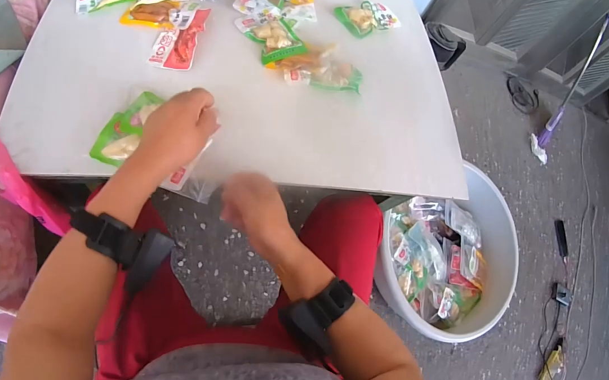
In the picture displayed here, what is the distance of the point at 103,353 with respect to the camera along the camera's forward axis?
14.56 inches

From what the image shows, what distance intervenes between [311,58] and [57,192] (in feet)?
1.738

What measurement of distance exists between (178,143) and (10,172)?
0.936ft

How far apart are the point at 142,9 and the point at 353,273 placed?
564 millimetres

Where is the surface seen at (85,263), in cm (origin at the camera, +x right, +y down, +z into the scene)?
(-18.9, 6.2, 25.1)

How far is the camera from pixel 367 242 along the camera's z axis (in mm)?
529

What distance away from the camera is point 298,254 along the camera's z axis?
1.237 feet

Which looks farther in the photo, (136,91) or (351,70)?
(351,70)

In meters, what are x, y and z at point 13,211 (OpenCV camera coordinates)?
(-0.532, 0.027, 0.470)

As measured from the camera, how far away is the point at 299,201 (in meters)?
0.976

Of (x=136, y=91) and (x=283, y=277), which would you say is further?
(x=136, y=91)

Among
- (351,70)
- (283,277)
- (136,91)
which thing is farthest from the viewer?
(351,70)

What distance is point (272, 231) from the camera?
1.242ft

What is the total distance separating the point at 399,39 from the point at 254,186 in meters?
0.473

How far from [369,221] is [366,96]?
206 millimetres

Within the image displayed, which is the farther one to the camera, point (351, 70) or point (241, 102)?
point (351, 70)

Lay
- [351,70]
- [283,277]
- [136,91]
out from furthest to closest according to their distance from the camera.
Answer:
[351,70] > [136,91] > [283,277]

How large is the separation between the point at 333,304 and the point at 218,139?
0.266 metres

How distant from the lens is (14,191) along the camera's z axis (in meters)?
0.373

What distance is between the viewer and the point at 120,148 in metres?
0.406

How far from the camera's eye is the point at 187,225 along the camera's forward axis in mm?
876

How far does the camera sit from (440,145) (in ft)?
1.871

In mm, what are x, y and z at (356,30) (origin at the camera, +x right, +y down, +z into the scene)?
(110, -306, 611)
